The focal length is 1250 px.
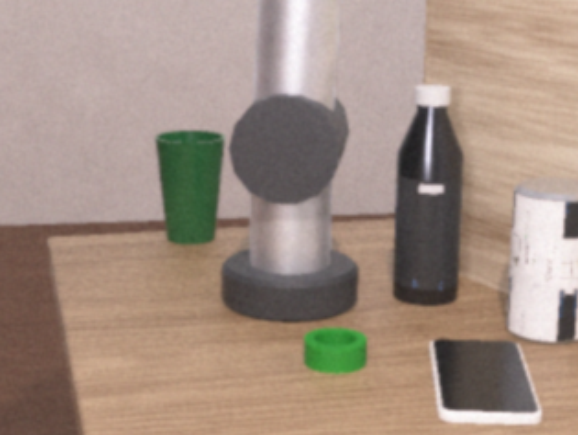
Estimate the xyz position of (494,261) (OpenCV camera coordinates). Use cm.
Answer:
(18.3, 3.9, 111.7)

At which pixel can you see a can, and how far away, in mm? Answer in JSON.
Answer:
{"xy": [553, 259], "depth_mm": 963}

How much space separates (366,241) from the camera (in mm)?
1267

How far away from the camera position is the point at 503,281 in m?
1.111

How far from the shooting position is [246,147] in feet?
3.290

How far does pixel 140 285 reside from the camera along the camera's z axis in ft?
3.679

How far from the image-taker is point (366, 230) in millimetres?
1308

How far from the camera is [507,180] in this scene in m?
1.089

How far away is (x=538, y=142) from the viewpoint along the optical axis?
3.448 ft

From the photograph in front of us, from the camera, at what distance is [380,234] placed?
129.4cm

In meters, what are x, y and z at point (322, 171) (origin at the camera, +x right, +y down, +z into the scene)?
(0.026, -0.037, 1.000)
